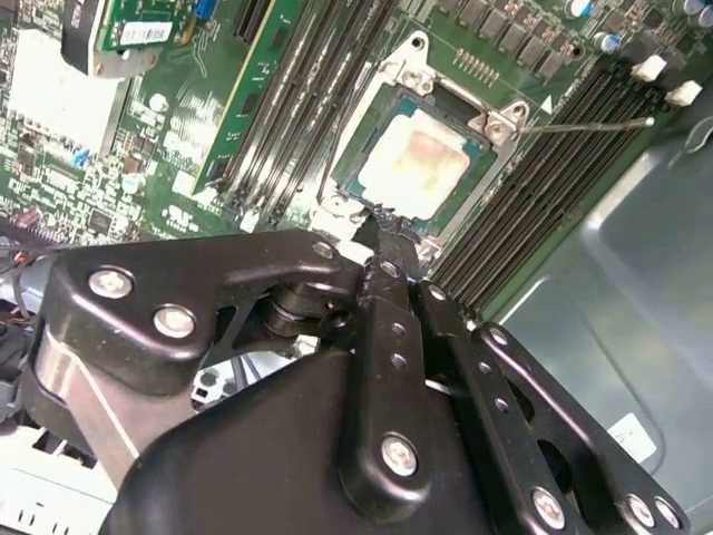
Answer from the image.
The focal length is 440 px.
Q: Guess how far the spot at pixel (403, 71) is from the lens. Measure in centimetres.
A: 19.4 cm
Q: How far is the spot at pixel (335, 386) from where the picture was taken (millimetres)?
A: 77 mm
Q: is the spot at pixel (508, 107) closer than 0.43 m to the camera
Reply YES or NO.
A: YES
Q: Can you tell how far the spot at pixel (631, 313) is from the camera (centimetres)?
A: 17.6 cm
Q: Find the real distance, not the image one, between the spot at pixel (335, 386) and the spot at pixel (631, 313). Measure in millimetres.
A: 152 mm
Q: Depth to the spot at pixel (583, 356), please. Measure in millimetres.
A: 188 mm
